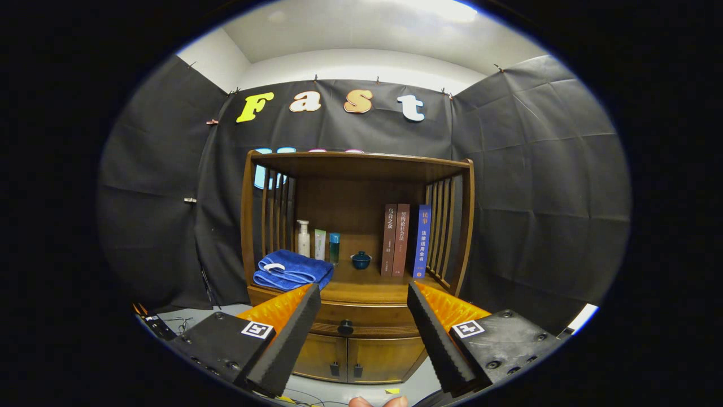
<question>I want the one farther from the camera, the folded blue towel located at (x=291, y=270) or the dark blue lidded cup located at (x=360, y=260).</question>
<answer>dark blue lidded cup</answer>
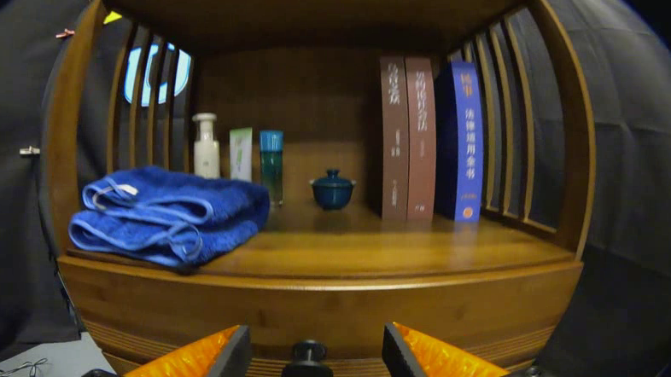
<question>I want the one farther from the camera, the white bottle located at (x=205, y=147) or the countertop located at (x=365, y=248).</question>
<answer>white bottle</answer>
